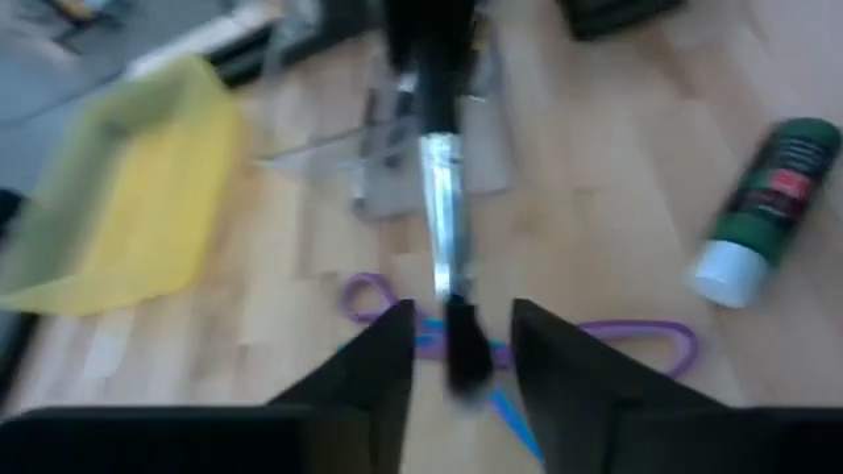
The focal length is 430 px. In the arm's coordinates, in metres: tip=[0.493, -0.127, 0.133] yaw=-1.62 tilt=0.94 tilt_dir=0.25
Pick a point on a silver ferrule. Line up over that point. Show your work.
Silver ferrule: pixel (440, 145)
Where the gripper would land: (464, 315)
Error right in the picture ≈ 0.002 m
Error up in the picture ≈ 0.038 m
Picture right, in the arm's axes = (cos(yaw), sin(yaw)) = (cos(-1.62), sin(-1.62)) = (-0.049, -0.999)
Picture up, in the arm's axes = (-sin(yaw), cos(yaw)) = (0.999, -0.049)
Move = error right * picture right + error up * picture up = 0.002 * (-0.049, -0.999) + 0.038 * (0.999, -0.049) = (0.038, -0.004) m
Target = tip + move = (0.493, -0.127) + (0.038, -0.004) = (0.531, -0.131) m
Distance to move = sqrt(0.038^2 + (-0.004)^2) = 0.038 m
Lined up before the move (within 0.02 m)? 0.038 >= 0.02, so no
